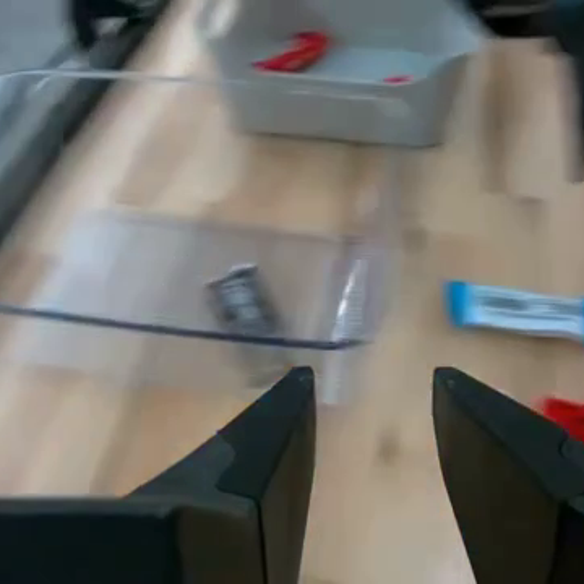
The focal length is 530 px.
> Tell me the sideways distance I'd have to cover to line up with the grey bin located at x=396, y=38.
right by 1.9 inches
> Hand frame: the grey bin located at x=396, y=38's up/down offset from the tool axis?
up by 4.4 inches
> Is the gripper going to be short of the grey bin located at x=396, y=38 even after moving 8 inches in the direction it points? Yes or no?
yes
